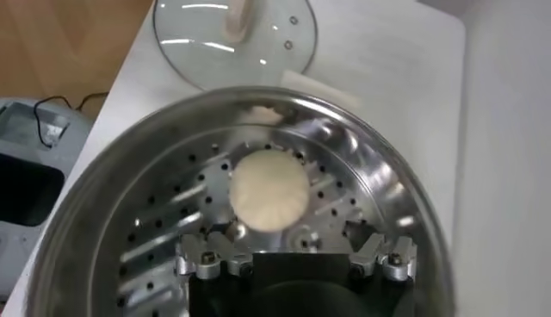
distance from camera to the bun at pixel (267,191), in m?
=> 0.243 meters
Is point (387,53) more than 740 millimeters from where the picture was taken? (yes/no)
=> No
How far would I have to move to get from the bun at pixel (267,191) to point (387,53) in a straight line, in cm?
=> 44.7 centimeters
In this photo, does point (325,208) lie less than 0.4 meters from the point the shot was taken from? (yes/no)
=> Yes
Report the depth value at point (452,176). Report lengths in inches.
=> 20.2 inches
